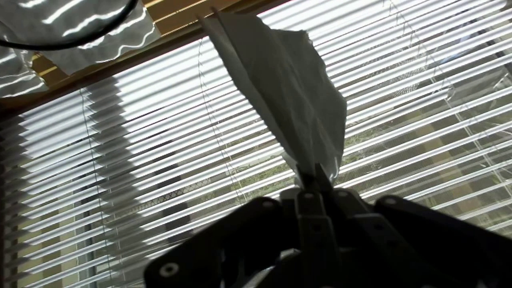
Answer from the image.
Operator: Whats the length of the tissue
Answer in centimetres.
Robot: 9.9 centimeters
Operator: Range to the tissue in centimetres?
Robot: 15.5 centimeters
